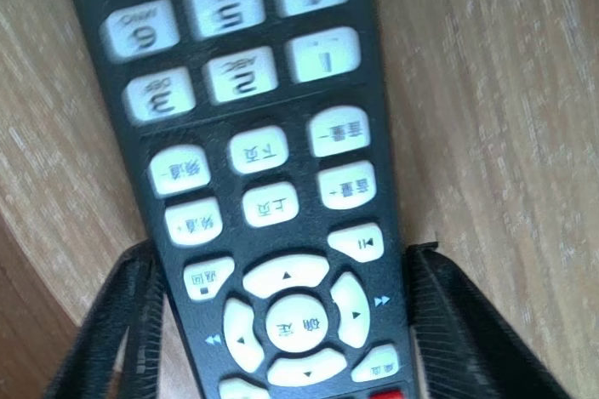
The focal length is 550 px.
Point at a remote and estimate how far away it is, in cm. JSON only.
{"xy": [236, 47], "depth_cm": 9.7}
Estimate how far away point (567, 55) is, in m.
0.115
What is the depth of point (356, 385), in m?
0.121
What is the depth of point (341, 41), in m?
0.097
